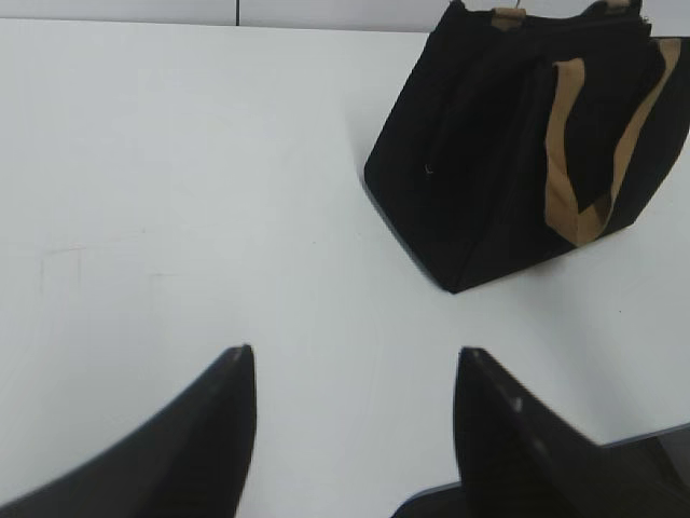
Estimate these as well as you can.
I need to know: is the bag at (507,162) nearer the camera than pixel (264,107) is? Yes
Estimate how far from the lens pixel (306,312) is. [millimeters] Roughly 424mm
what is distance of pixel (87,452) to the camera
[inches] Roughly 13in
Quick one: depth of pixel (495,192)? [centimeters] Roughly 37cm
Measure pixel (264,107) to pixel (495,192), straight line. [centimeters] Roughly 33cm
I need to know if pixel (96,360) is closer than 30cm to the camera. No
